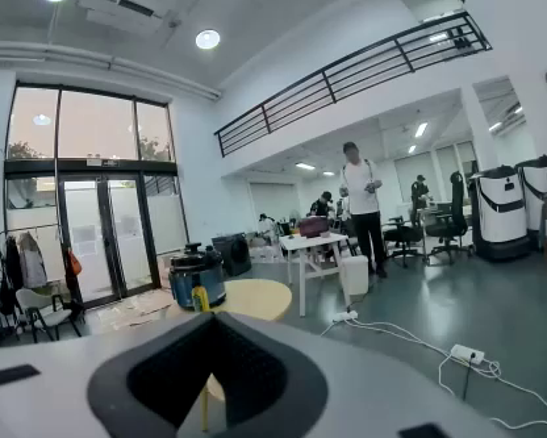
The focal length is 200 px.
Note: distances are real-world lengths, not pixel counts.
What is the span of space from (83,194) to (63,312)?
2217 millimetres

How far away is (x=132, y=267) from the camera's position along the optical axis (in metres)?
3.05

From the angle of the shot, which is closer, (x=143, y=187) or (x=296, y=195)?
(x=143, y=187)

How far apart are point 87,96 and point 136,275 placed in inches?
153.11

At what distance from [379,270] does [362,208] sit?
0.90 m

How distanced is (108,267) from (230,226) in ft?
10.04

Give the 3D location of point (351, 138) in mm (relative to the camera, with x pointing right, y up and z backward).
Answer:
(1928, 1876, -4635)

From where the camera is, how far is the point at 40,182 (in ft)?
5.79

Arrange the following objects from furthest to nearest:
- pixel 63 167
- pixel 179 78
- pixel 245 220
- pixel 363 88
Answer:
pixel 245 220 > pixel 179 78 > pixel 363 88 > pixel 63 167

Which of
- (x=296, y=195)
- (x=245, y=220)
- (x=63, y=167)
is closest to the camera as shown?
(x=63, y=167)

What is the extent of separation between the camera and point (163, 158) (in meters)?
3.96

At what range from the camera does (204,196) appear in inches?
176.70

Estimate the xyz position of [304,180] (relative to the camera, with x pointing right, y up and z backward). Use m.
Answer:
(1.190, 1.432, -7.629)

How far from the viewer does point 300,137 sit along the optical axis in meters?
3.86

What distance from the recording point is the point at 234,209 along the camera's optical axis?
208.51 inches

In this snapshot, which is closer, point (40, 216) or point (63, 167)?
point (40, 216)

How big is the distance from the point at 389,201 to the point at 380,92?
5.27 m

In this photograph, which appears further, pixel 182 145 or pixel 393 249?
pixel 182 145

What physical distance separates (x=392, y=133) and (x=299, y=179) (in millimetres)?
3785

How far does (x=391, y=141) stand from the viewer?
5167mm

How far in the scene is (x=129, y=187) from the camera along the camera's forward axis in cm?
319.5

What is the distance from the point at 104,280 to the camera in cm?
257.7

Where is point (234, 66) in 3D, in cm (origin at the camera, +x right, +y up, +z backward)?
(-77.5, 386.2, -422.1)
